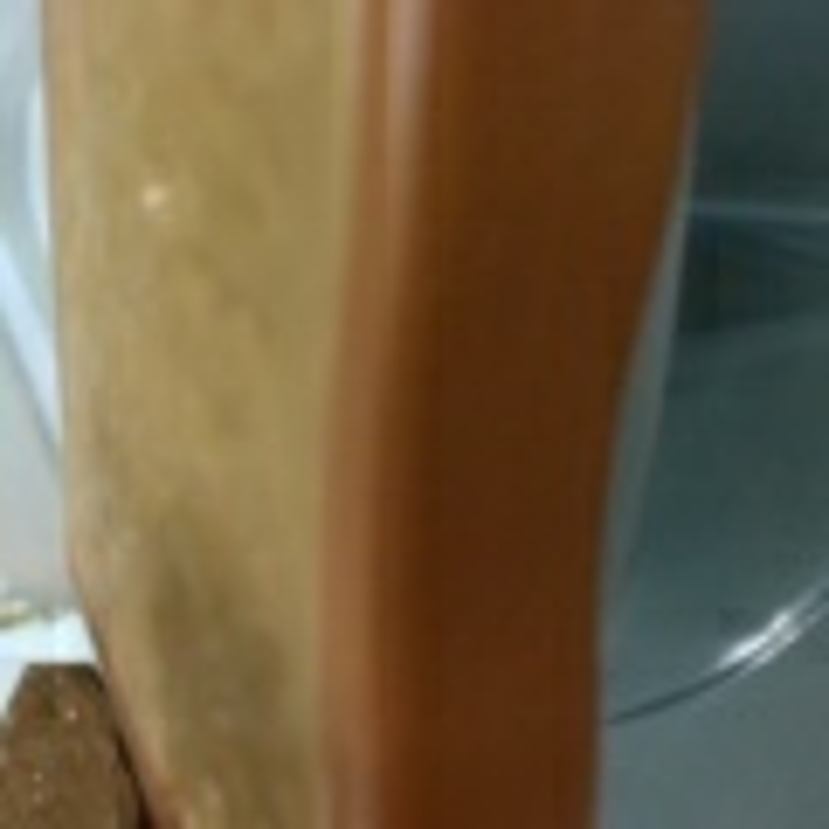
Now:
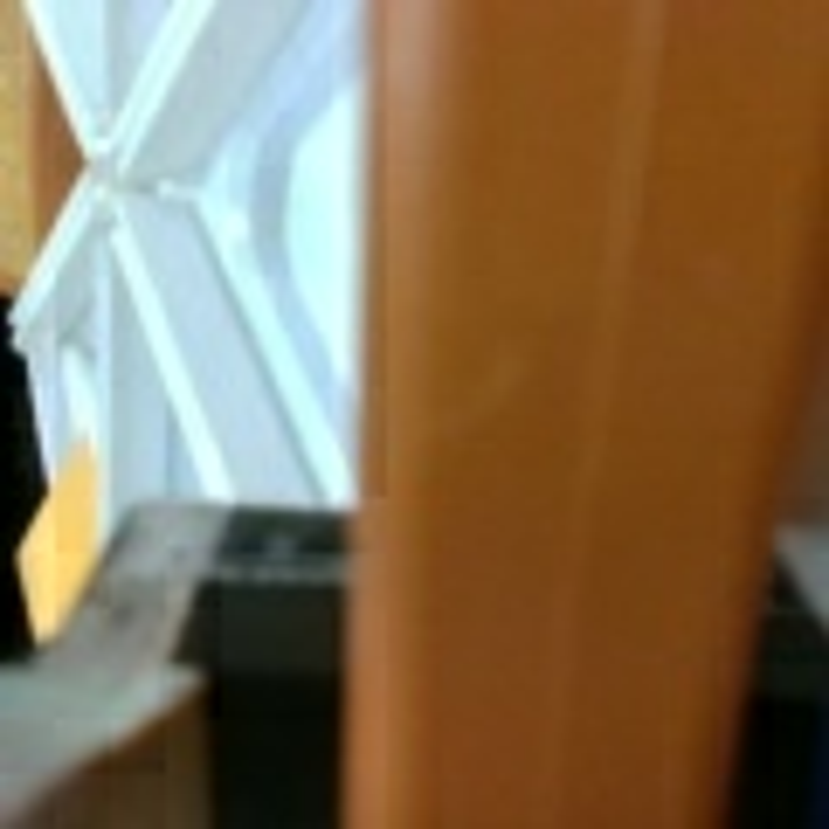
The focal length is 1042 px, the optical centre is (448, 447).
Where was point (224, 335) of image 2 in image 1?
out of view
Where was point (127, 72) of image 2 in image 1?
out of view
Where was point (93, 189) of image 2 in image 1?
out of view
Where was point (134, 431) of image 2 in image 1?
out of view
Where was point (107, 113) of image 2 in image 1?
out of view
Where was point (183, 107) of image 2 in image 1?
out of view
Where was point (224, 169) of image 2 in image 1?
out of view
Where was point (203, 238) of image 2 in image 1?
out of view
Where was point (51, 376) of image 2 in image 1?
out of view
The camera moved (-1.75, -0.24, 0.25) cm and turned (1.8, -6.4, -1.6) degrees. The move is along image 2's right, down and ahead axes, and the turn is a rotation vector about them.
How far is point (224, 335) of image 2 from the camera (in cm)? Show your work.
Same point in image 1: out of view, so can't triangulate
Depth by eye ≈ 14.3 cm
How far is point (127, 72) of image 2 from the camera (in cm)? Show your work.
Same point in image 1: out of view, so can't triangulate
Depth by eye ≈ 16.3 cm
